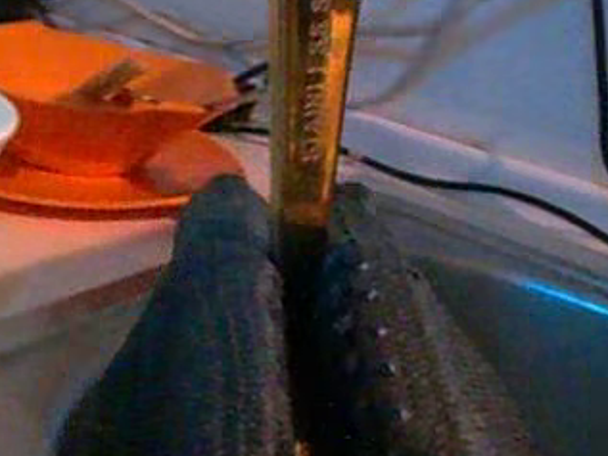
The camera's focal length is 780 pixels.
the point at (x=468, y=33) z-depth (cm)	54.4
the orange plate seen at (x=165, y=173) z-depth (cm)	46.1
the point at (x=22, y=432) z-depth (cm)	23.7
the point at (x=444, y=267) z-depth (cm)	48.0
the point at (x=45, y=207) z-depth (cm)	40.3
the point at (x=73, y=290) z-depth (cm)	33.1
